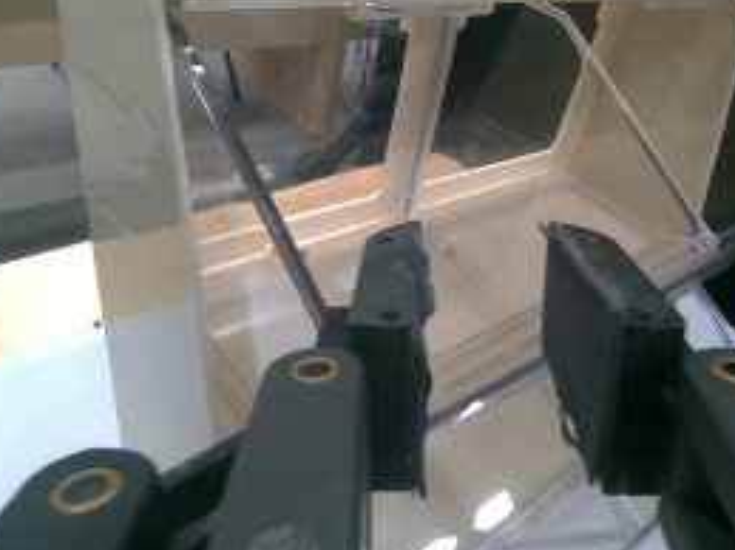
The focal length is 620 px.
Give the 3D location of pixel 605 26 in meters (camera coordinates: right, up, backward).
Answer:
(0.125, 0.130, -0.309)

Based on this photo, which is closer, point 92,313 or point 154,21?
point 154,21

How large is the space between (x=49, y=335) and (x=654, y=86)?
382mm

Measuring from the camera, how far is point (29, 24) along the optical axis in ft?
4.630

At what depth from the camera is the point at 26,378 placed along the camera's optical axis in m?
0.352

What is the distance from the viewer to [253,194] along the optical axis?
0.120m

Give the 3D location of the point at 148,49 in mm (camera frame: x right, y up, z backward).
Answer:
(-44, 46, -129)

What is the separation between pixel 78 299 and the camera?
430 mm

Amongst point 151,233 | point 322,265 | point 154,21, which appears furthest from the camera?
point 322,265

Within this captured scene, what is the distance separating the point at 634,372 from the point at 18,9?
1.628m

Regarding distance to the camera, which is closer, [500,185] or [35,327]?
[500,185]

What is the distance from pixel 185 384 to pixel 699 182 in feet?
0.832

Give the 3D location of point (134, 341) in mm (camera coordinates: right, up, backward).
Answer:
(-76, -22, -209)

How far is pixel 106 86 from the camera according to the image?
15.7 cm

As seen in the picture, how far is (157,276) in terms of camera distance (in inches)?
6.63

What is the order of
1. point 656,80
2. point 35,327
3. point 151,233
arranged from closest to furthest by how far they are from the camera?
point 151,233 → point 656,80 → point 35,327

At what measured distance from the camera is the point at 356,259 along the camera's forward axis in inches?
10.32

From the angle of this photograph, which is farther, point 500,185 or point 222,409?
point 500,185

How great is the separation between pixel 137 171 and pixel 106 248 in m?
0.057

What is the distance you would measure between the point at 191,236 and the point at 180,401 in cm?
6.4

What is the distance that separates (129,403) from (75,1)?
0.478 ft

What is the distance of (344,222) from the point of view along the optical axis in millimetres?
275

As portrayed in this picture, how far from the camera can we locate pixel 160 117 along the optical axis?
135mm
